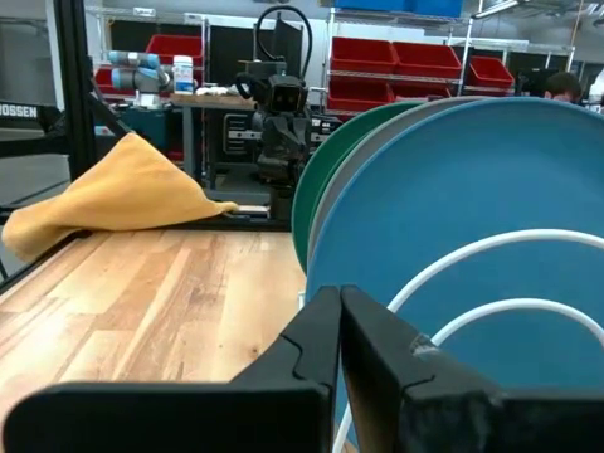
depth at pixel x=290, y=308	0.50 m
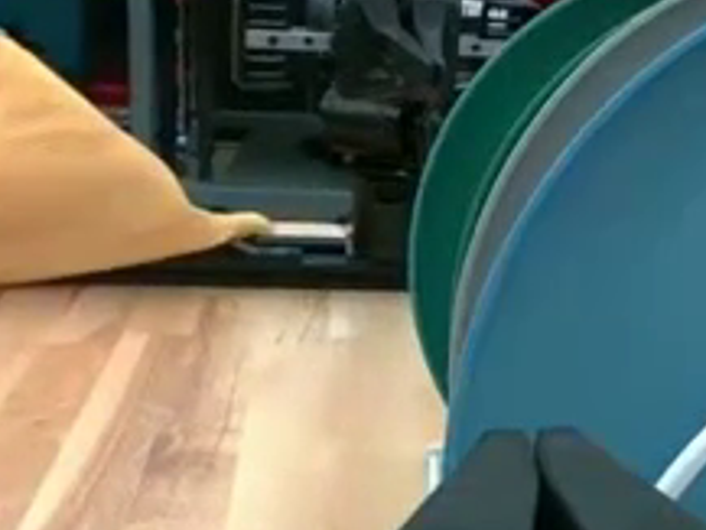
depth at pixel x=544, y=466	0.09 m
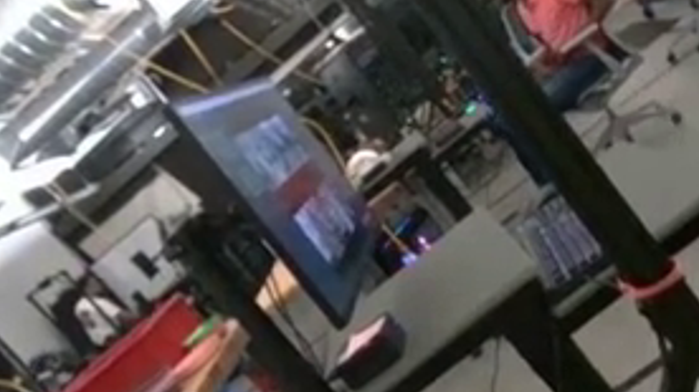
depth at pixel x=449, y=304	1.45 m
